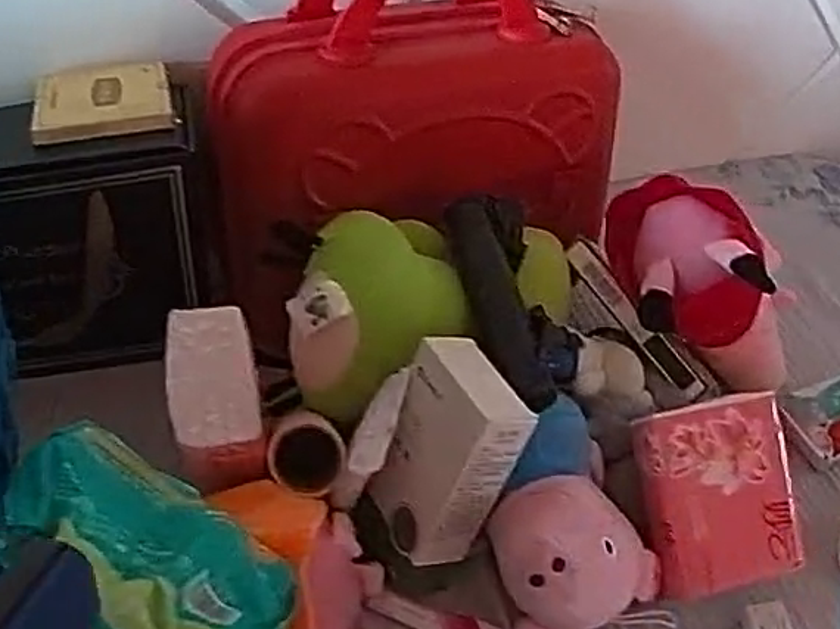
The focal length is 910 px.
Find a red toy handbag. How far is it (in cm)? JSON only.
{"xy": [366, 106], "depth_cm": 58.0}
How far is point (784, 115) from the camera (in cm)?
99.6
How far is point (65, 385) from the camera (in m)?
0.627
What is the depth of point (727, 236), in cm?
58.2
